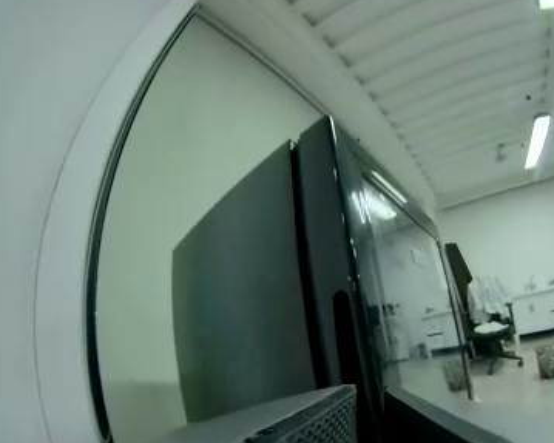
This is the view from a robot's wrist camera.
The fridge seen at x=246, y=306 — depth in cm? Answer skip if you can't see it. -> 20.5
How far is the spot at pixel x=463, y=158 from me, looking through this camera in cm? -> 274.3
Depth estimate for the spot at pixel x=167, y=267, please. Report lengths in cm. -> 77.5
